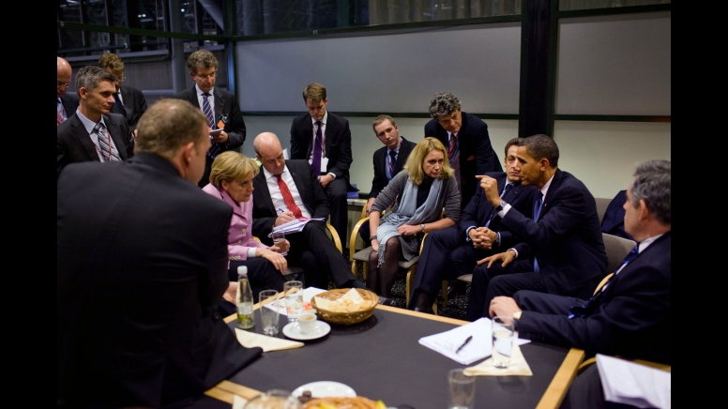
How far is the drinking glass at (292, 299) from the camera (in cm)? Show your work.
Edge pixels: (293, 280), (294, 321)
Real span: about 16.8 cm
Span in pixels = sqrt((294 - 293)^2 + (321 - 280)^2) = 41 px
Focal length: about 560 px
Distance from the camera = focal length * real span / span in pixels = 560 * 16.8 / 41 = 229.5 cm
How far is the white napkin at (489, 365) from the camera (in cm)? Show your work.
Edge pixels: (463, 370), (531, 370)
Real span: about 22.6 cm
Span in pixels = 531 - 463 = 68 px
Distance from the camera = focal length * real span / span in pixels = 560 * 22.6 / 68 = 186.1 cm
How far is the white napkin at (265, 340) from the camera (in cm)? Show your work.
Edge pixels: (234, 330), (303, 345)
Real span: about 26.6 cm
Span in pixels = sqrt((303 - 234)^2 + (345 - 330)^2) = 71 px
Distance from the camera = focal length * real span / span in pixels = 560 * 26.6 / 71 = 209.8 cm
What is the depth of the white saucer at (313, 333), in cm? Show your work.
Edge pixels: (282, 333), (331, 329)
Real span: about 19.3 cm
Span in pixels = sqrt((331 - 282)^2 + (333 - 329)^2) = 49 px
Distance from the camera = focal length * real span / span in pixels = 560 * 19.3 / 49 = 220.6 cm
